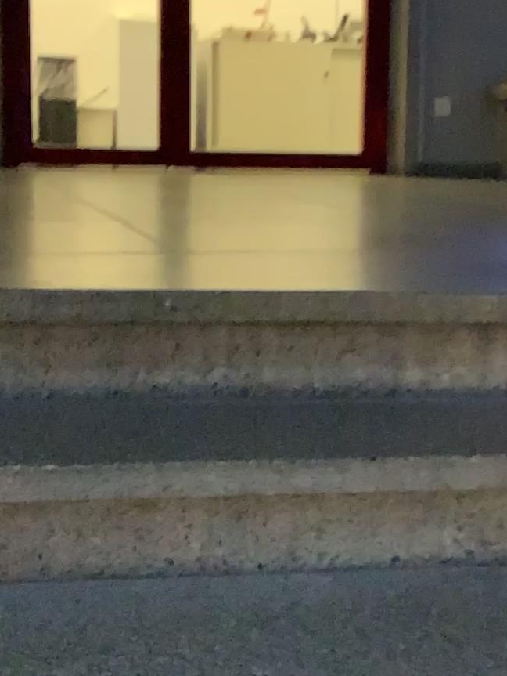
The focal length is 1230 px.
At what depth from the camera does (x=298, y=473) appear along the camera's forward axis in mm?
1612

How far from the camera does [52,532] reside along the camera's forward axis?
1.64 metres

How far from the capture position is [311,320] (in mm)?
1887

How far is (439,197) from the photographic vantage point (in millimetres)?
3305

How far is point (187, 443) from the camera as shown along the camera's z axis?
166 cm

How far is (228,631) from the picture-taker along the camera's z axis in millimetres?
1487

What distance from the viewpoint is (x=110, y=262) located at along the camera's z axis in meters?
2.09

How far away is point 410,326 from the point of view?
190 centimetres

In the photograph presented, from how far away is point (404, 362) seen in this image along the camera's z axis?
1.90 meters
